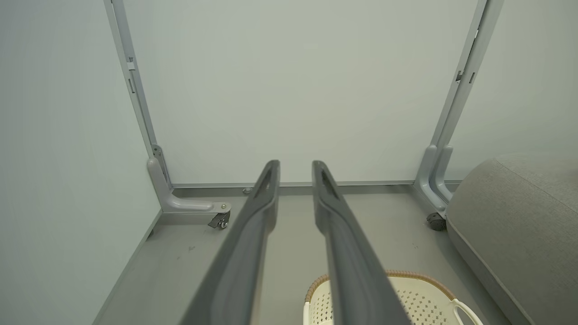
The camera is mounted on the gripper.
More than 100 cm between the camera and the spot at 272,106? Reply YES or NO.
NO.
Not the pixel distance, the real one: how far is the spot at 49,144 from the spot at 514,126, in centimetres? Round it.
130
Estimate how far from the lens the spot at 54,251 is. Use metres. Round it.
0.33
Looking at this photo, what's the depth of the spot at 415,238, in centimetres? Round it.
72
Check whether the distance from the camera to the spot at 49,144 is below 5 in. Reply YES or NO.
NO.
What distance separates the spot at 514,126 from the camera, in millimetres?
786
